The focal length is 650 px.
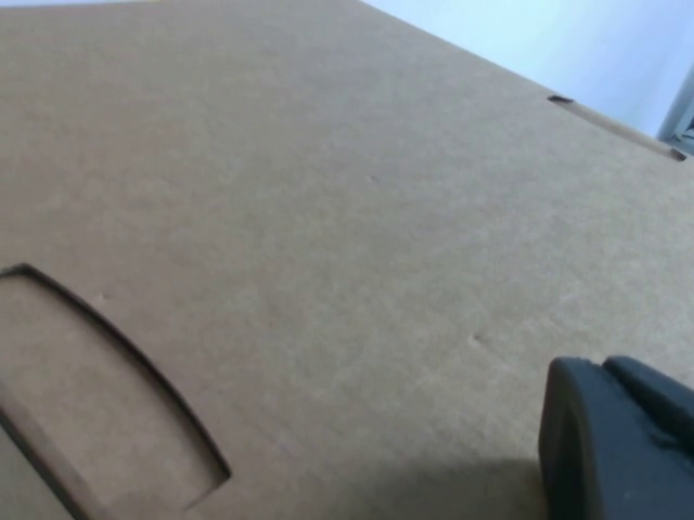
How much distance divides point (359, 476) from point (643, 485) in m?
0.054

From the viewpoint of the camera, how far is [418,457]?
119 millimetres

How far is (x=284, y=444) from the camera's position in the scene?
0.117 m

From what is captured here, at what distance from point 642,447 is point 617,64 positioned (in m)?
0.850

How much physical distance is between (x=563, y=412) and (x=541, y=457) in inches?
0.76

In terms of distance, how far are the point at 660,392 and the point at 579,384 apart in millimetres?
11

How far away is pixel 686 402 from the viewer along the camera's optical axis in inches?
3.65

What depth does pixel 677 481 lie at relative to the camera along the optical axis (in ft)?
0.238

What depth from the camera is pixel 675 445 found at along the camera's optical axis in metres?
0.082

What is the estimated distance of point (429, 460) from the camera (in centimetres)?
11.9

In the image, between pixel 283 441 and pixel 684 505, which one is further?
pixel 283 441

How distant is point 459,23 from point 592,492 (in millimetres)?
568

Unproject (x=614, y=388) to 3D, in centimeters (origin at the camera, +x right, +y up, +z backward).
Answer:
(4.1, -1.8, -9.9)

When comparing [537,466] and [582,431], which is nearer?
[582,431]

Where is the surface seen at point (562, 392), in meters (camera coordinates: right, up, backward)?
(0.034, -0.019, -0.100)

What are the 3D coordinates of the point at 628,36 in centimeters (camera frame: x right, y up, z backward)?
(35.0, 28.3, -80.4)

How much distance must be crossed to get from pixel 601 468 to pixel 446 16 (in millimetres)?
546

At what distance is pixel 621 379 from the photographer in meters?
0.102

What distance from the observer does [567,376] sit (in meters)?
0.102

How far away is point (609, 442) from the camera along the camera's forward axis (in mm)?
81
